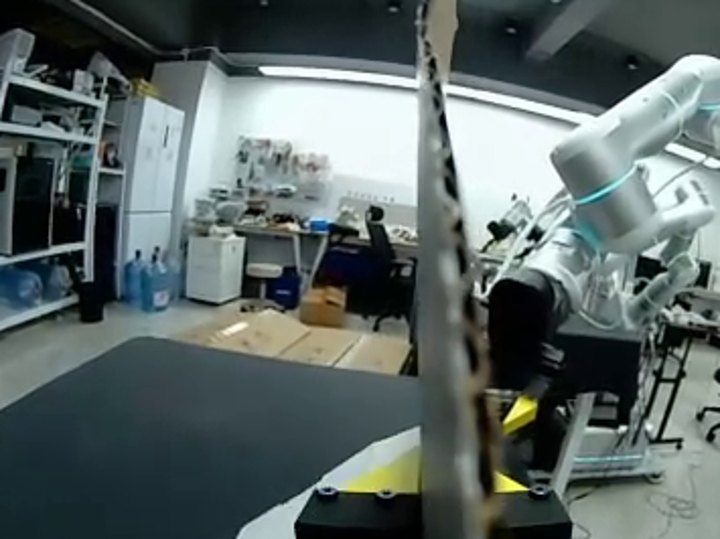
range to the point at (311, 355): 147.6 cm
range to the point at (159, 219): 418.6 cm
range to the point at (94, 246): 338.5 cm
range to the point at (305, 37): 436.8 cm
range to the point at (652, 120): 47.3 cm
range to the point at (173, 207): 444.3 cm
